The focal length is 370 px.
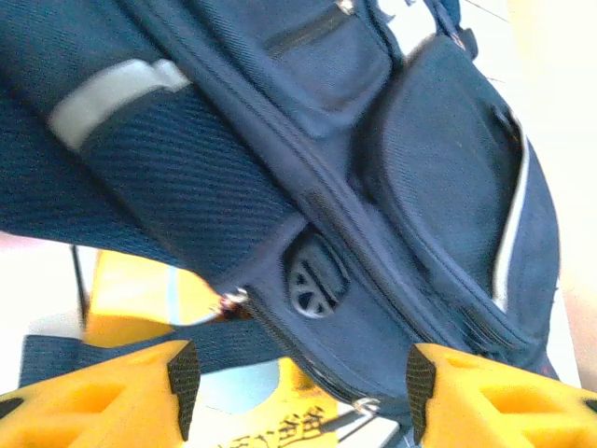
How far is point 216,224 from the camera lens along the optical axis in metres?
0.129

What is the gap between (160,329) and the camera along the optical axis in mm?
177

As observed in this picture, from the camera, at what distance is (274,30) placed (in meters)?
0.154

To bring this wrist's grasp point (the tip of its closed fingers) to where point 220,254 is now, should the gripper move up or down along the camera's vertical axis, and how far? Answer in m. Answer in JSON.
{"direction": "up", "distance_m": 0.024}

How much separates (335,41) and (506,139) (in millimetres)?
167

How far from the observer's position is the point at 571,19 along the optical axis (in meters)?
0.550

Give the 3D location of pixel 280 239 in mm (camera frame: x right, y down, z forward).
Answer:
(-6, 5, 143)

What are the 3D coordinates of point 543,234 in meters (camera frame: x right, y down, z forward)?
(0.172, 0.006, 0.255)

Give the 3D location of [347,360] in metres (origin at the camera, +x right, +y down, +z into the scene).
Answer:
(0.023, 0.061, 0.166)

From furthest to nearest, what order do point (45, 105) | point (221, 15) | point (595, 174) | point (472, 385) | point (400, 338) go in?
point (595, 174) > point (400, 338) > point (221, 15) > point (45, 105) > point (472, 385)

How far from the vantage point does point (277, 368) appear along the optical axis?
0.696ft

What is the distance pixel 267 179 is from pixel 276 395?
13.1 cm

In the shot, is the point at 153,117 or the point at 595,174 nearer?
the point at 153,117

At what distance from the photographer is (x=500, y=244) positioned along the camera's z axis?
21.8 cm

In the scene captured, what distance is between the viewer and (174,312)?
0.600 feet

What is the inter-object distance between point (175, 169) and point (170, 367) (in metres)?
0.068

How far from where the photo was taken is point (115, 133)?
11.4 centimetres

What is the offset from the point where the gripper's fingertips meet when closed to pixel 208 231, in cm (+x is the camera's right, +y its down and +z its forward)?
(-3.2, -3.2, 3.4)

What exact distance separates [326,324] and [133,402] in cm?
10.7

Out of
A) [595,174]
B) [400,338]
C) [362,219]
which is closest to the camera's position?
[362,219]

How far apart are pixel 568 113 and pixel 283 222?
62.3 cm

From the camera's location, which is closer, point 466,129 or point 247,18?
point 247,18

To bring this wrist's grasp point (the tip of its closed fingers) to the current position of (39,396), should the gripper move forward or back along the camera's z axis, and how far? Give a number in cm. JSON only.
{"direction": "back", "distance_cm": 2.9}

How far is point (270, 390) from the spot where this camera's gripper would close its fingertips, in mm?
128

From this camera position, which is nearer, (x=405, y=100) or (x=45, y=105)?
(x=45, y=105)

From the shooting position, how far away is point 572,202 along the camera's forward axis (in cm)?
57.5
